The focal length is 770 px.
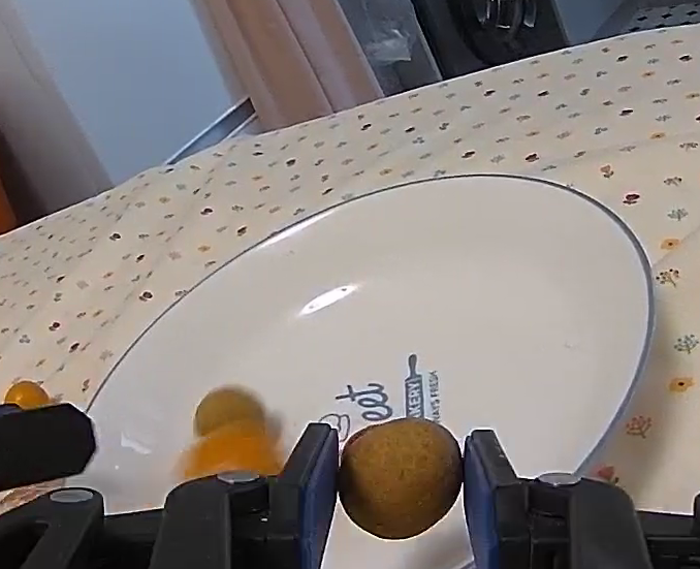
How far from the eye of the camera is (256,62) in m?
1.324

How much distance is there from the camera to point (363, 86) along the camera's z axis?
1438mm

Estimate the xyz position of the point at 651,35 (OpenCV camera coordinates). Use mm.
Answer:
(192, -160, 449)

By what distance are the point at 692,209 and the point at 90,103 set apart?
3.363ft

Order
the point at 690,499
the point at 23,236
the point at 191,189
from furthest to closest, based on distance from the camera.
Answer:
the point at 23,236, the point at 191,189, the point at 690,499

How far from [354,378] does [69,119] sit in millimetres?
966

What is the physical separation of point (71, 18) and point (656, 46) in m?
0.937

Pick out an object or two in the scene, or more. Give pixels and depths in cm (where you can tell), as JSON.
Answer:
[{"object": "plate", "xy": [487, 260], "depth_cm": 28.3}, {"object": "round brown fruit", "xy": [400, 479], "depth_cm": 12.6}, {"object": "orange", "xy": [234, 451]}]

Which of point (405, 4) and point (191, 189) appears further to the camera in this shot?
point (405, 4)

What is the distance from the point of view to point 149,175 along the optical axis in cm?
63.8

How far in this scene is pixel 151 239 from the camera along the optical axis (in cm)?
52.1

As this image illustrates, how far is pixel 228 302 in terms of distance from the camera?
1.060 ft

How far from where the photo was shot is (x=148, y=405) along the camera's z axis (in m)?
0.292

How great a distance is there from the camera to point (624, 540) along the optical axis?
80 millimetres

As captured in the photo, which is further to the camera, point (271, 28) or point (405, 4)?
point (405, 4)

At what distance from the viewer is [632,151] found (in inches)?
13.07

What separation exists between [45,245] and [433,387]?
47.2 centimetres

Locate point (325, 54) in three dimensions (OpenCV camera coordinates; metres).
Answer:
(-0.048, -0.422, 1.372)
